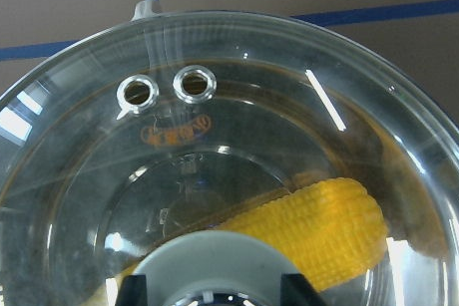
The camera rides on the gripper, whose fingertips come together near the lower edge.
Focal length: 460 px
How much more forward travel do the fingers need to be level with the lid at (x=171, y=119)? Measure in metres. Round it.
0.10 metres
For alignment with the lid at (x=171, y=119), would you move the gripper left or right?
left
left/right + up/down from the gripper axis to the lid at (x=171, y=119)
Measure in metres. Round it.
left by 0.02 metres, up by 0.05 metres
